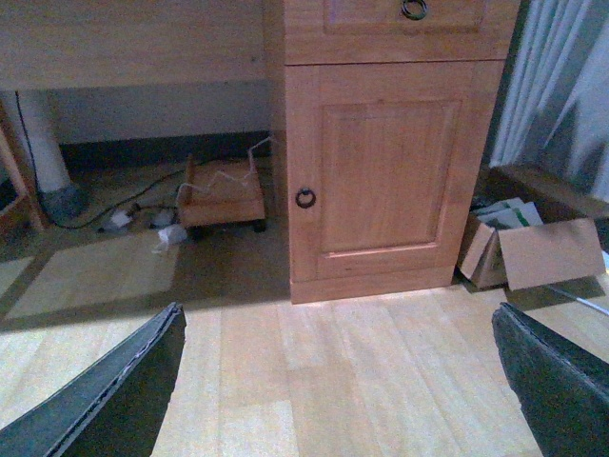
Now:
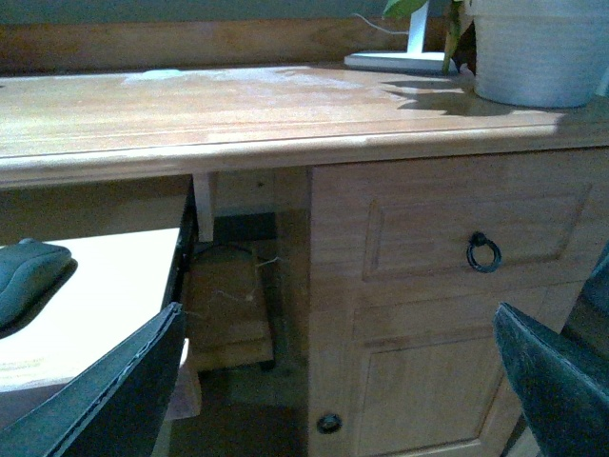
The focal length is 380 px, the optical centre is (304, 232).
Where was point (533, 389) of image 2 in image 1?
on the gripper
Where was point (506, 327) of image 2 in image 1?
on the gripper
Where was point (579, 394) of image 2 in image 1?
on the gripper
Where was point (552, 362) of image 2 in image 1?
on the gripper
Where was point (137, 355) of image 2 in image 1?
on the gripper
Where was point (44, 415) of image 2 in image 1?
on the gripper
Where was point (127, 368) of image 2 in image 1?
on the gripper
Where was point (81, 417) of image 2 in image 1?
on the gripper
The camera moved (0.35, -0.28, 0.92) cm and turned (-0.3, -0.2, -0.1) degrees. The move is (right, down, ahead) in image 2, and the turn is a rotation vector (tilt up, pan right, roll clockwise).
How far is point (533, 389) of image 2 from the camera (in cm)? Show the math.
Match in image 1: it moves with the camera, so can't triangulate
Depth ≈ 8.6 cm
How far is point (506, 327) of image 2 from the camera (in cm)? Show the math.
Match in image 1: it moves with the camera, so can't triangulate
Depth ≈ 9.6 cm
